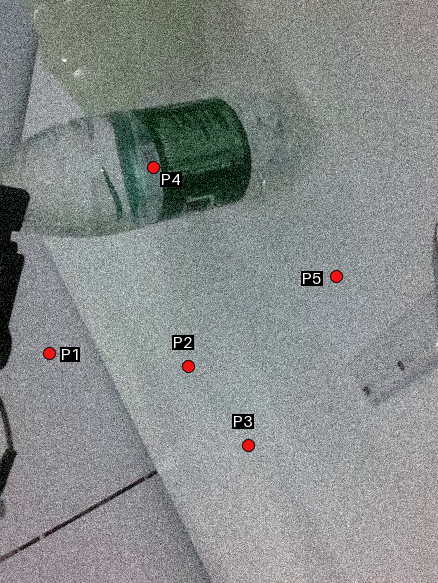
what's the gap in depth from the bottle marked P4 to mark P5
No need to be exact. 8 centimetres
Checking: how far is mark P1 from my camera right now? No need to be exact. 86 centimetres
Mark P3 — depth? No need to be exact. 62 centimetres
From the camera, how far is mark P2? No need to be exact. 67 centimetres
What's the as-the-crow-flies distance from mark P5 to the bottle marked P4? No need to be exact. 14 centimetres
